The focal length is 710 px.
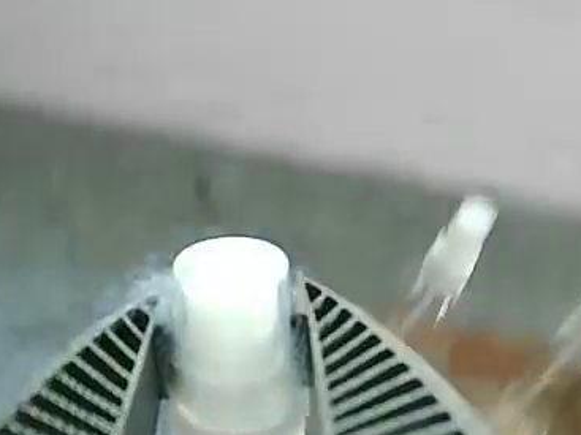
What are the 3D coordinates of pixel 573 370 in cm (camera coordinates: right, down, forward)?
(16.4, 8.9, 44.1)

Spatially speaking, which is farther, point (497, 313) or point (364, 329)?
point (497, 313)

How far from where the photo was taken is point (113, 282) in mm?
439

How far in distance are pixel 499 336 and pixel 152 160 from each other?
265 mm

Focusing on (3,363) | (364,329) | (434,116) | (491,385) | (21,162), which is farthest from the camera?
(434,116)

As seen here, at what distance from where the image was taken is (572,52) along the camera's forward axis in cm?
52.3

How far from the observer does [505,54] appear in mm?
523

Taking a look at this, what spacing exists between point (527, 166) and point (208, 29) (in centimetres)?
27.6

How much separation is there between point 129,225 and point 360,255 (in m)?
0.159

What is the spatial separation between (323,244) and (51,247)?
0.602 feet

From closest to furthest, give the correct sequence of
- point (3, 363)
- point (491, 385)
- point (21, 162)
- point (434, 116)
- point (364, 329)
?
1. point (364, 329)
2. point (3, 363)
3. point (491, 385)
4. point (21, 162)
5. point (434, 116)

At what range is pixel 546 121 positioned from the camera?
561 mm

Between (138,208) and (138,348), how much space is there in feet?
1.260

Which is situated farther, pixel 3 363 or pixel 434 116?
pixel 434 116

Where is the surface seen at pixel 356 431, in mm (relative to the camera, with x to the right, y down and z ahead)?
(8, 26, 90)

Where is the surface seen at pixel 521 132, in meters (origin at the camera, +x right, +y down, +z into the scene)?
(0.175, -0.066, 0.568)

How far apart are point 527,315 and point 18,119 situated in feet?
1.278

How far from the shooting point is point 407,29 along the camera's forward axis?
0.509 meters

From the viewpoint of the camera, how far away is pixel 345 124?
562 mm

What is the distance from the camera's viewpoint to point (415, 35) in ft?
1.680

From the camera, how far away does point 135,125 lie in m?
0.547

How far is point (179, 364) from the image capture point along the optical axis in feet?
0.390

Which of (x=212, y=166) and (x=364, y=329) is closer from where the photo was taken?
(x=364, y=329)
